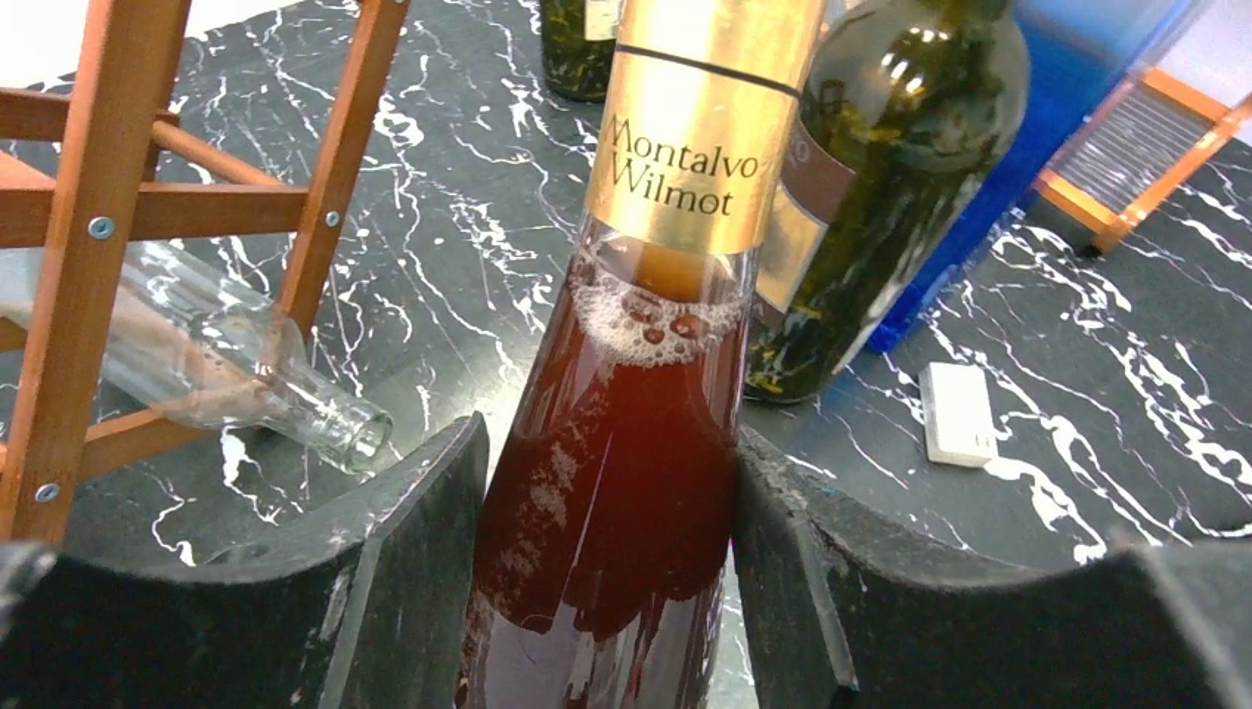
The direct distance between the blue container at (1069, 124) and the dark green bottle at (873, 194) works out to 0.08 metres.
Lengthwise, the small white block comes in at around 0.06 metres.
Straight-line distance, the small white block at (961, 415) to the wine bottle at (626, 429): 0.31 metres.
